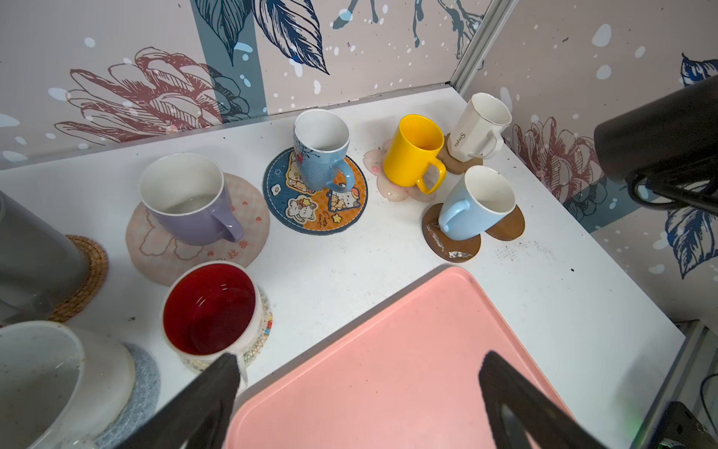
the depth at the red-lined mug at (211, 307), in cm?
30.4
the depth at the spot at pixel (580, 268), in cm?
49.1
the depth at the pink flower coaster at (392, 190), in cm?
47.6
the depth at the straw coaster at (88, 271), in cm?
29.8
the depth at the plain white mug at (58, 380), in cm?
24.0
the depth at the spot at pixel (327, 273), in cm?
37.1
